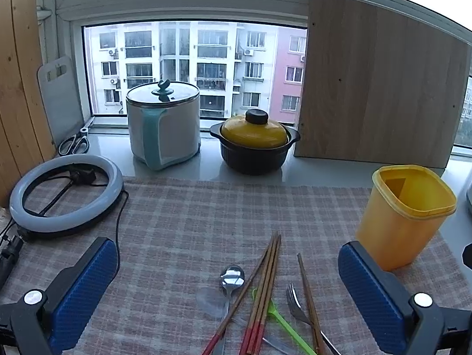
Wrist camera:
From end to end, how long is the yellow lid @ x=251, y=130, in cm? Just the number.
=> 14.2
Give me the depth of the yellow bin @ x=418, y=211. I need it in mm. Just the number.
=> 278
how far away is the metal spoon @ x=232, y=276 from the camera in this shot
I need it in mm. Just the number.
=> 362
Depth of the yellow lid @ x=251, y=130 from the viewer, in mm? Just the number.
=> 555
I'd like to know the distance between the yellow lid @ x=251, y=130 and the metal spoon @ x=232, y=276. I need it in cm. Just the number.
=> 30.4
